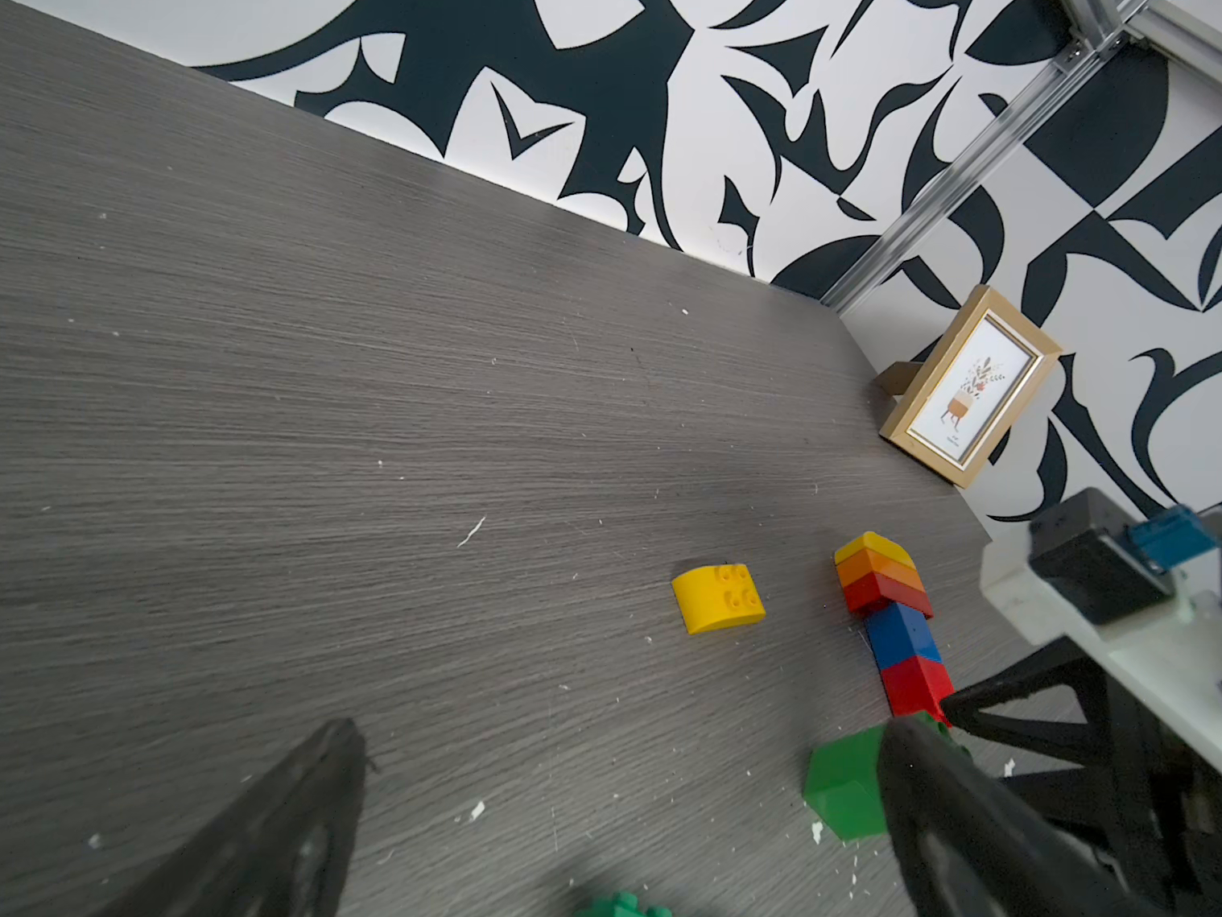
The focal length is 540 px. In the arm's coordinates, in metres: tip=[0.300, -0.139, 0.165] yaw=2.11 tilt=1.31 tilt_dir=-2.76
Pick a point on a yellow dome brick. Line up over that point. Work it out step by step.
Yellow dome brick: pixel (716, 599)
Where the gripper would land: (385, 890)
Gap right in the picture ≈ 0.150 m
Gap up in the picture ≈ 0.139 m
Picture right, in the arm's axes = (cos(yaw), sin(yaw)) = (cos(2.11), sin(2.11)) = (-0.513, 0.858)
Picture up, in the arm's axes = (-sin(yaw), cos(yaw)) = (-0.858, -0.513)
Move = gap right × picture right + gap up × picture up = 0.150 × (-0.513, 0.858) + 0.139 × (-0.858, -0.513) = (-0.196, 0.057) m
Target = tip + move = (0.300, -0.139) + (-0.196, 0.057) = (0.104, -0.082) m
Distance to move = √((-0.196)² + 0.057²) = 0.204 m
Already lined up (within 0.02 m)? 0.204 ≥ 0.02, so no
